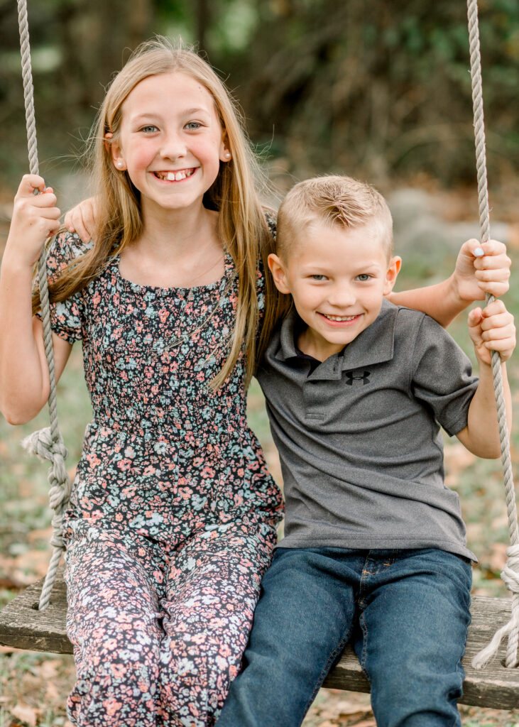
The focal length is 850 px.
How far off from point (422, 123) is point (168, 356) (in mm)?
9135

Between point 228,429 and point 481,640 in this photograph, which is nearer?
point 481,640

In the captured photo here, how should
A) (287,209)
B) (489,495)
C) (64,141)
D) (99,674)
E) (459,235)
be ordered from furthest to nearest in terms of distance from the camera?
(64,141)
(459,235)
(489,495)
(287,209)
(99,674)

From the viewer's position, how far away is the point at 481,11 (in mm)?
9938

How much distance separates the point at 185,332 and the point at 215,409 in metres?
0.23

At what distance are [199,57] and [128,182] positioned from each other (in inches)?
16.0

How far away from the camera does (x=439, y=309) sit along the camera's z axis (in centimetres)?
224

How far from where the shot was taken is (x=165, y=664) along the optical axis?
6.07 ft

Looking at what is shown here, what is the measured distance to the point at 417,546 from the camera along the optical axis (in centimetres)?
207

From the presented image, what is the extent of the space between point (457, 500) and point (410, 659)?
56 cm

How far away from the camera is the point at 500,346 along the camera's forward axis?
197 cm

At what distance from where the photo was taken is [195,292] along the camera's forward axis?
2375mm

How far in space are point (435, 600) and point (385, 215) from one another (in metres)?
0.96

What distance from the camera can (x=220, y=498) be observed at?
2.33 meters

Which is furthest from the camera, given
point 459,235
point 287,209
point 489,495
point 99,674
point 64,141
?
point 64,141

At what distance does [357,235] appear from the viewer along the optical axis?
2.11 m

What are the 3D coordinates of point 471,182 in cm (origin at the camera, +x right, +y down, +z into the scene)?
(281, -240, 1123)

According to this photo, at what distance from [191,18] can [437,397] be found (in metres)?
13.8

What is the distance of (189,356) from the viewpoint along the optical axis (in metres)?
2.34

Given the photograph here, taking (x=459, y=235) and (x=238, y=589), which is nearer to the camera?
(x=238, y=589)

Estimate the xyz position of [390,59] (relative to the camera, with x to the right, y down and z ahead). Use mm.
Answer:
(1583, -3687, 10289)

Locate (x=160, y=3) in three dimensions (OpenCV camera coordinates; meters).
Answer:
(-1.66, -6.02, 14.21)

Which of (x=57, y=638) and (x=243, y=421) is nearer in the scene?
(x=57, y=638)
